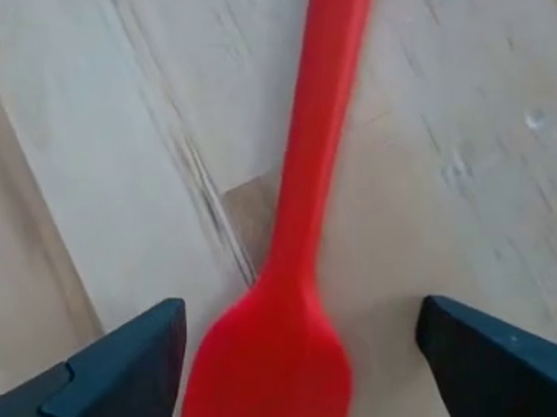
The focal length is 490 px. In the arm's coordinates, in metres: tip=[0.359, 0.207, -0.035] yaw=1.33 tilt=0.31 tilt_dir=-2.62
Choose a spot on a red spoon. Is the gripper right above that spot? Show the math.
Red spoon: at (283, 335)
Spot straight below the gripper: (316, 314)
Gap right in the picture: about -0.006 m
Gap up in the picture: about -0.004 m
Picture right, in the arm's axes = (cos(yaw), sin(yaw)) = (cos(1.33), sin(1.33)) = (0.238, 0.971)
Picture up, in the arm's axes = (-sin(yaw), cos(yaw)) = (-0.971, 0.238)
Move = gap right * picture right + gap up * picture up = -0.006 * (0.238, 0.971) + (-0.004) * (-0.971, 0.238) = (0.002, -0.007) m
Target = tip + move = (0.359, 0.207) + (0.002, -0.007) = (0.361, 0.200) m
Length of the move = sqrt(0.002^2 + (-0.007)^2) = 0.007 m
Lined up (within 0.02 m)? 0.007 < 0.02, so yes
